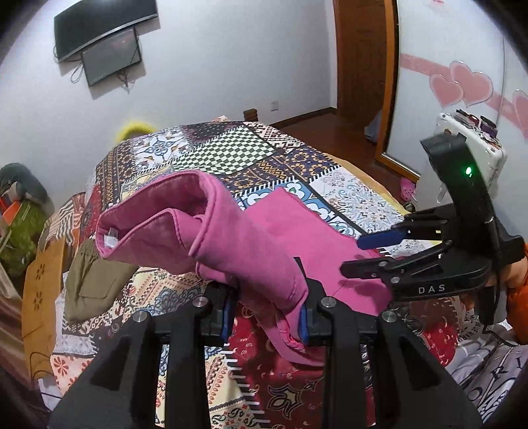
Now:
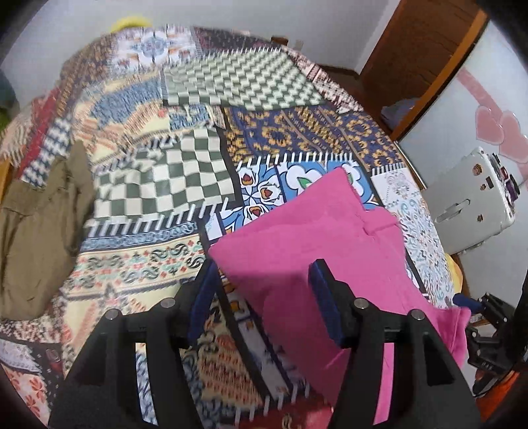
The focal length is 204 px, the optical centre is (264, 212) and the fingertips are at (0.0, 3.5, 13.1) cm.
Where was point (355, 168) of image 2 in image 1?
[297, 183]
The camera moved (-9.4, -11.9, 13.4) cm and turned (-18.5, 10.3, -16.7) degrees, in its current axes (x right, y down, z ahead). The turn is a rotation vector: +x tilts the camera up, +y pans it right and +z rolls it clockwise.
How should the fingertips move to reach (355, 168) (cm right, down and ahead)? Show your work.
In image 1: (297, 183)
Lens distortion: too large to triangulate
Depth ≈ 25.3 cm
Right of the camera ≈ 12.4 cm
Down from the camera ≈ -6.0 cm
From the fingertips = (right, down, depth) - fingertips = (12.4, -6.0, 25.3) - (0.0, 3.5, 13.1) = (12.4, -9.5, 12.2) cm
Between the fingers? no
